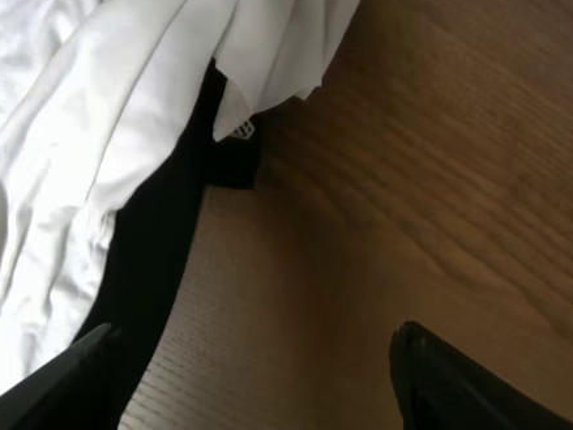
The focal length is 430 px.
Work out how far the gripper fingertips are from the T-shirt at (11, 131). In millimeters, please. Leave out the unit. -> 171
